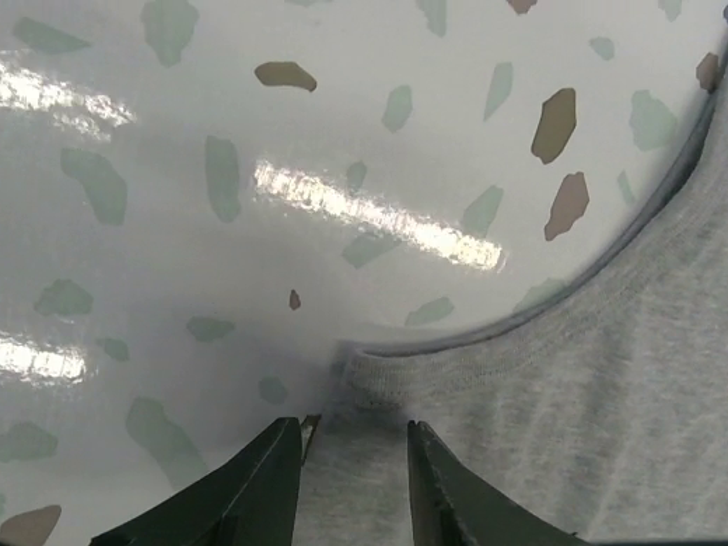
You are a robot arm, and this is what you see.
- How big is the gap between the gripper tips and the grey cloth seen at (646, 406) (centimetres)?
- around 11 centimetres
